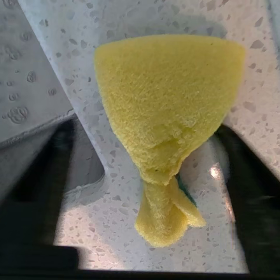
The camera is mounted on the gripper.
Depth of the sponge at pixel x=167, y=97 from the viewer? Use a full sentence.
The sponge at pixel x=167, y=97 is at a depth of 10.6 cm.
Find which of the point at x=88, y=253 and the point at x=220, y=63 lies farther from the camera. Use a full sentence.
Of the point at x=88, y=253 and the point at x=220, y=63, the more remote from the camera is the point at x=88, y=253.
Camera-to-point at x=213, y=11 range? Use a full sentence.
Looking through the camera, the point at x=213, y=11 is about 10.9 cm away.
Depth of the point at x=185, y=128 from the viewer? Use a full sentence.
The camera sees the point at x=185, y=128 at a depth of 10.9 cm.
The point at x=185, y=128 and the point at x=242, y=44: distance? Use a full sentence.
The estimated distance from the point at x=242, y=44 to the point at x=185, y=128 is 4.7 cm.
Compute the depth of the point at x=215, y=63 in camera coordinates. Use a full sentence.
Judging by eye, the point at x=215, y=63 is 10.3 cm from the camera.
